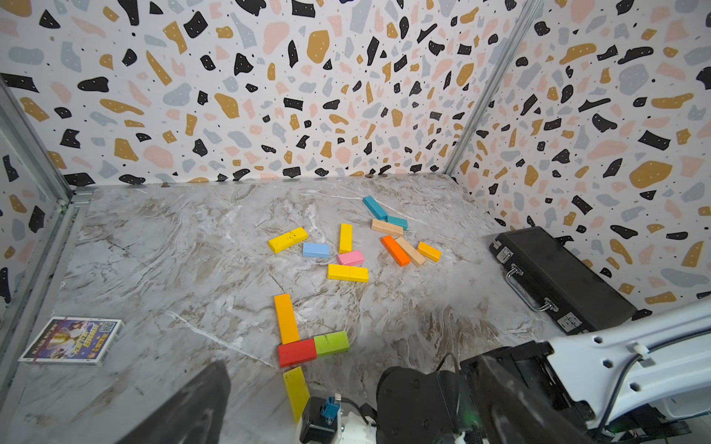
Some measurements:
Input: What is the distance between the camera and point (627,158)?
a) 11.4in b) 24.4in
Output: b) 24.4in
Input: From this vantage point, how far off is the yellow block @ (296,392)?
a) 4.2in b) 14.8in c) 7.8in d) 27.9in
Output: b) 14.8in
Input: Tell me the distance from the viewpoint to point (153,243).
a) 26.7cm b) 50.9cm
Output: b) 50.9cm
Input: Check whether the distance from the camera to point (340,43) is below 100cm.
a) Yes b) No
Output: a) Yes
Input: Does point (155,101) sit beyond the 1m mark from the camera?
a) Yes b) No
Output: b) No
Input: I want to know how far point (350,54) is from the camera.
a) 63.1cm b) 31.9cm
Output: a) 63.1cm
